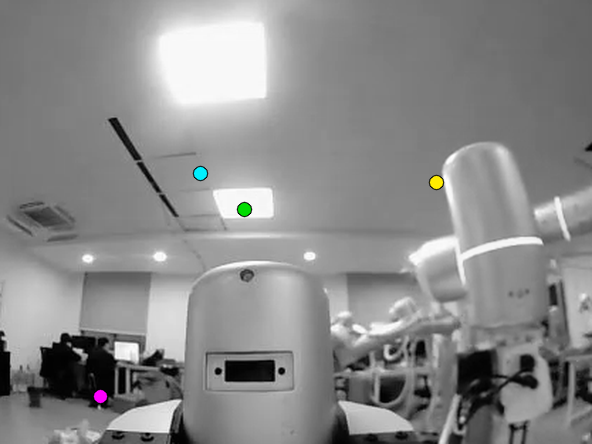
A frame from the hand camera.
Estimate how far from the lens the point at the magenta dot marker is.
roughly 3.33 metres
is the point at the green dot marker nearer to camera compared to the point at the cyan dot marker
no
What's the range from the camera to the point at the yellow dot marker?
roughly 2.92 metres
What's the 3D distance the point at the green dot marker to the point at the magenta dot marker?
roughly 3.68 metres
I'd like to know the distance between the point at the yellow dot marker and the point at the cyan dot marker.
roughly 2.37 metres
